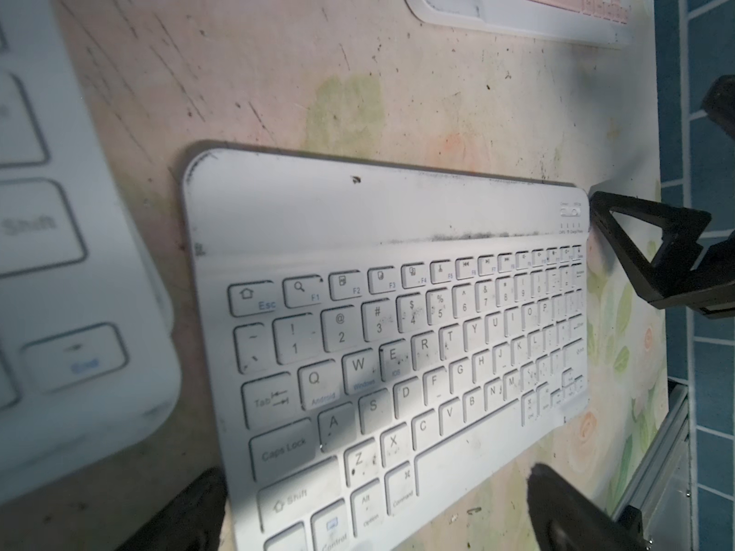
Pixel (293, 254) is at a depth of 10.2 cm.
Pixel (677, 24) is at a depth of 33.0 cm.
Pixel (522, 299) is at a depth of 17.2 cm.
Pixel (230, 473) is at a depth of 9.1 cm.
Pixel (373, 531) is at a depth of 11.9 cm.
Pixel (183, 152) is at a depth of 8.9 cm.
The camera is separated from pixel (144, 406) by 6.8 cm.
